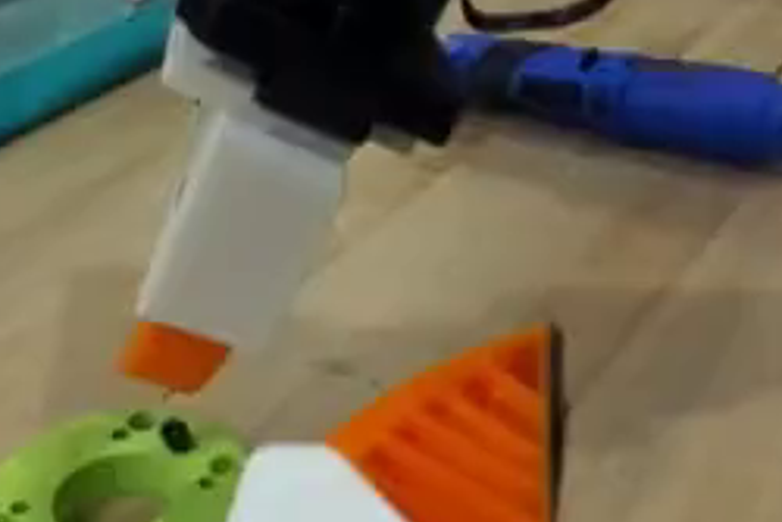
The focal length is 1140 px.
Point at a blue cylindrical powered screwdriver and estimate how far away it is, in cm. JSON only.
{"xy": [708, 110], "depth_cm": 56.2}
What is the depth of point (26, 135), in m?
0.587
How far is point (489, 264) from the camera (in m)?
0.505
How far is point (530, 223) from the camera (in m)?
0.535
